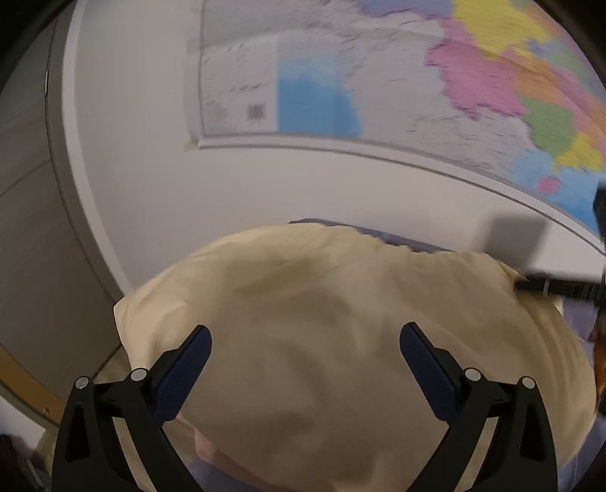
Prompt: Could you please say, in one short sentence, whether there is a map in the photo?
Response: Yes, there is a map in the photo.

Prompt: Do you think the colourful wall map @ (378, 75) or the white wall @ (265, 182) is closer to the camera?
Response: The colourful wall map.

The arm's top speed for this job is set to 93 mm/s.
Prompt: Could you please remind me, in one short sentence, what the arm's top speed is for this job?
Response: The arm's top speed is 93 mm/s.

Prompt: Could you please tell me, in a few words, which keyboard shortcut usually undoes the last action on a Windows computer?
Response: Ctrl + Z

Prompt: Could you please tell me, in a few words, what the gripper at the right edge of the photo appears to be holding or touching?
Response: A pale yellowish cloth

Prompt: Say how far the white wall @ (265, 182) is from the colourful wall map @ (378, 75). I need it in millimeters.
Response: 208 mm.

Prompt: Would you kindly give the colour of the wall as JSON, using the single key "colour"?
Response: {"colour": "white"}

